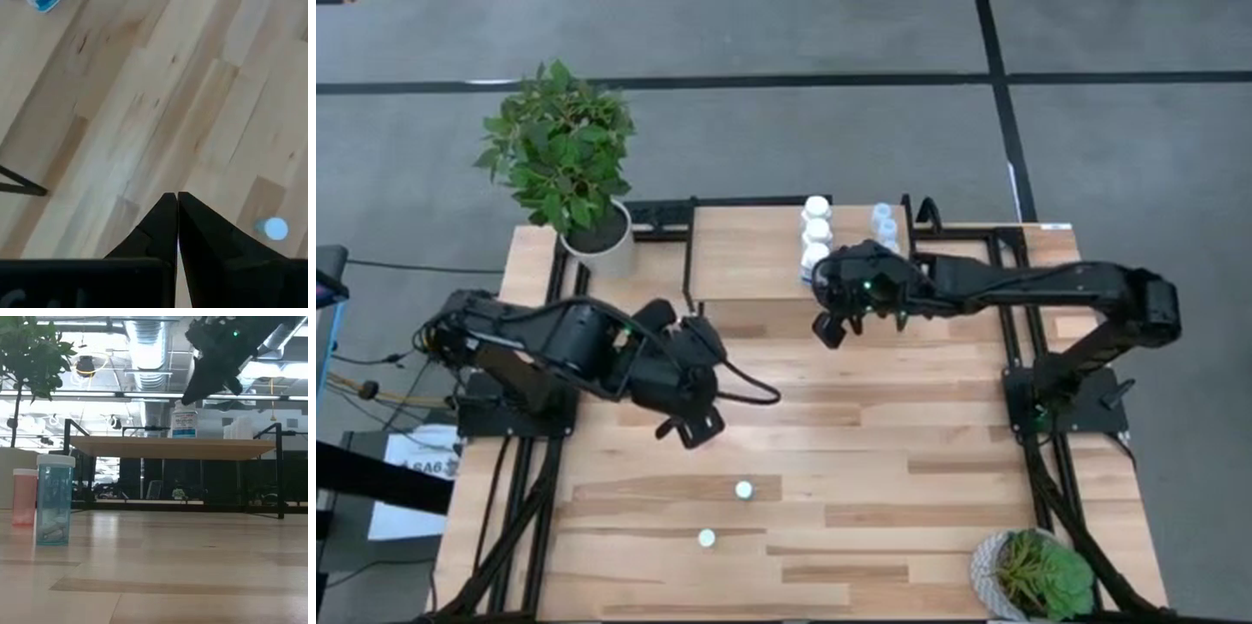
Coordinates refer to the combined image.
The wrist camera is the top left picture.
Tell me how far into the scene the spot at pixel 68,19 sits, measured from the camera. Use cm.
31.3 cm
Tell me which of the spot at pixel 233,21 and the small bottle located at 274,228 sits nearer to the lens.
the small bottle located at 274,228
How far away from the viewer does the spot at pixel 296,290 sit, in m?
0.036 m
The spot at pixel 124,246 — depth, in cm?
6.5 cm
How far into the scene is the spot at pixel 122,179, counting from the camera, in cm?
42.3 cm
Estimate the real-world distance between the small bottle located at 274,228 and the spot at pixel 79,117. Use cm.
32.5 cm
